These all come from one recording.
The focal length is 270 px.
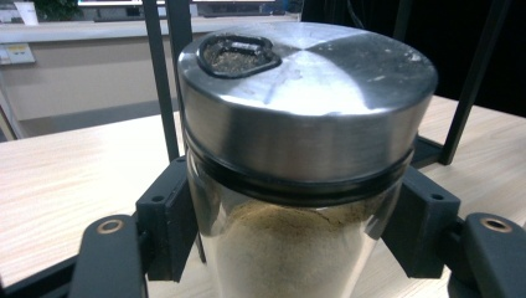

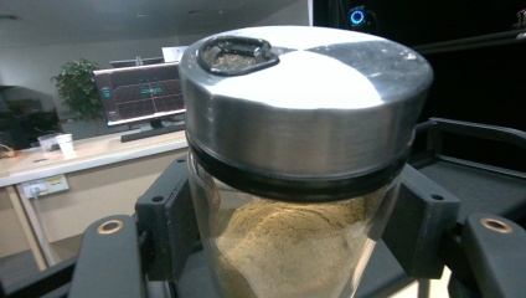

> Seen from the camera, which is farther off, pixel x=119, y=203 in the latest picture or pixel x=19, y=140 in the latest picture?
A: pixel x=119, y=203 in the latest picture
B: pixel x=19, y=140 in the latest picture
B
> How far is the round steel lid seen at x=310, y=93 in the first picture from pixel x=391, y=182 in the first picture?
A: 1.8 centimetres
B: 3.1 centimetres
B
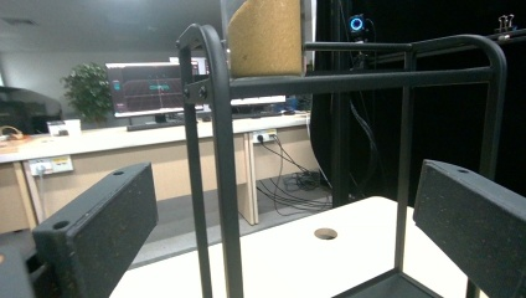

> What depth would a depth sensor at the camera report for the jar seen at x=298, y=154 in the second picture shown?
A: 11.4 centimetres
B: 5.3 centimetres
B
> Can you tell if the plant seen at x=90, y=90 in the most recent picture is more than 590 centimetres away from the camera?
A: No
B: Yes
A
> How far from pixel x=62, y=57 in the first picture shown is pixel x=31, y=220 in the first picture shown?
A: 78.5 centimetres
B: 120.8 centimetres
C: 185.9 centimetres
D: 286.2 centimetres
B
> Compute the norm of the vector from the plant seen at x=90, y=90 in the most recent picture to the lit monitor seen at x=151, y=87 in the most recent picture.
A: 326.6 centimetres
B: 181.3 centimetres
B
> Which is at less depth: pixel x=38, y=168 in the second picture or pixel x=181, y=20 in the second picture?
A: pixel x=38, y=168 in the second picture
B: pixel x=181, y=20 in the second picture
A
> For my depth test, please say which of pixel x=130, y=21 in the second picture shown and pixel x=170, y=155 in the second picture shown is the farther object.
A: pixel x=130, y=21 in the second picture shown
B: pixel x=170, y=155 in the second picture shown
A
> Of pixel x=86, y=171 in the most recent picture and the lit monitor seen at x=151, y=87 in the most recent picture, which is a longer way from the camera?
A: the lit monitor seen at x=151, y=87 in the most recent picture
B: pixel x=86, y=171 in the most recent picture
A
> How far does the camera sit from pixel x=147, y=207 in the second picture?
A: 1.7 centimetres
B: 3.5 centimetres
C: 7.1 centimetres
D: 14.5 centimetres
C
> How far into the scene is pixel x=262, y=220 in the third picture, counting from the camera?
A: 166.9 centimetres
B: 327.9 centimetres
A
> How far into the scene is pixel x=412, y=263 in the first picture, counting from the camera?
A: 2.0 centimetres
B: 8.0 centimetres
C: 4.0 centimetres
B
